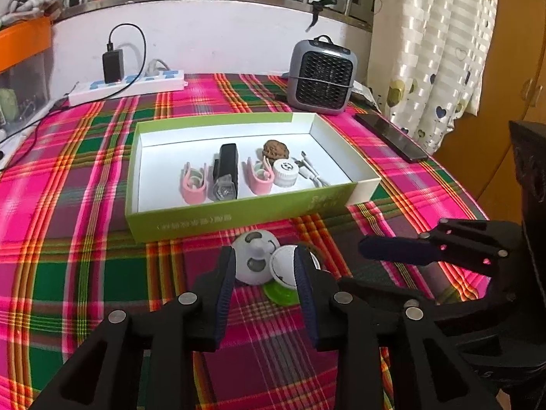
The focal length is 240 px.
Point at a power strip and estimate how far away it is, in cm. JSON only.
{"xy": [172, 79], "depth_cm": 40.8}
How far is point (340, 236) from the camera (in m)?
0.214
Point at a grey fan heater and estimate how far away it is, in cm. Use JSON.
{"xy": [322, 69], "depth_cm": 36.5}
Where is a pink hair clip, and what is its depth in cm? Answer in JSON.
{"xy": [193, 186], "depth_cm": 21.1}
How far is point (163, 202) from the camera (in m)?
0.209
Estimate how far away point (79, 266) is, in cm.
14.5
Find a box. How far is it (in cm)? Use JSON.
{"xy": [163, 144], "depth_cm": 27.5}
